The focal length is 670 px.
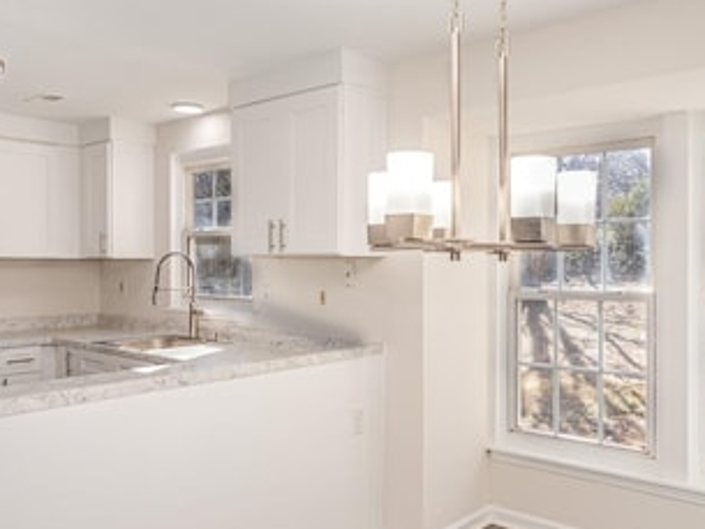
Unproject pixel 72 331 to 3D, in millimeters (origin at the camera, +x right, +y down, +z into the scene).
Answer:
(-2080, 505, 5039)

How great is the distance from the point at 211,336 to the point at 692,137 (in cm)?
293

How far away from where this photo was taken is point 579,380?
3485mm

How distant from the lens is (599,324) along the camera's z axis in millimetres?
3397

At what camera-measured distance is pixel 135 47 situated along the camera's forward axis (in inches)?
125

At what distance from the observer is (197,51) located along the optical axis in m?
3.22

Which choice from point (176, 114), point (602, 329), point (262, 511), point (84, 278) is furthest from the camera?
point (84, 278)

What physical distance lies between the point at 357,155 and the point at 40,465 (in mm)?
1885

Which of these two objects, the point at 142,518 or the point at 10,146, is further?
the point at 10,146

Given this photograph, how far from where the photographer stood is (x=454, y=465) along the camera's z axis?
3.45 m

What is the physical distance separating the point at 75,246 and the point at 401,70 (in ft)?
9.58

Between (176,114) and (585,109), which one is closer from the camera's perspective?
(585,109)

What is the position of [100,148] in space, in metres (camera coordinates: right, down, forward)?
(-1.79, -0.81, 4.83)

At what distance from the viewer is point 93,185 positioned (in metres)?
4.90

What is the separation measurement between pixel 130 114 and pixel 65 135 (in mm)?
663

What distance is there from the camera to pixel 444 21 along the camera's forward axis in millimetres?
2811

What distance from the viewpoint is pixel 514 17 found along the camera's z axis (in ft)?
9.02

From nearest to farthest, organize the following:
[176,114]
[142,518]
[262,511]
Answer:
[142,518]
[262,511]
[176,114]

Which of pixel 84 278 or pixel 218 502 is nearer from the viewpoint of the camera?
pixel 218 502

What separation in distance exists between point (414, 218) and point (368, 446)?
2024mm

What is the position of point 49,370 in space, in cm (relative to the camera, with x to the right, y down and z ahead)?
(-201, 71, 450)

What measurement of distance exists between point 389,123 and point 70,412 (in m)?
2.02

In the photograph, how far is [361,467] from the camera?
129 inches
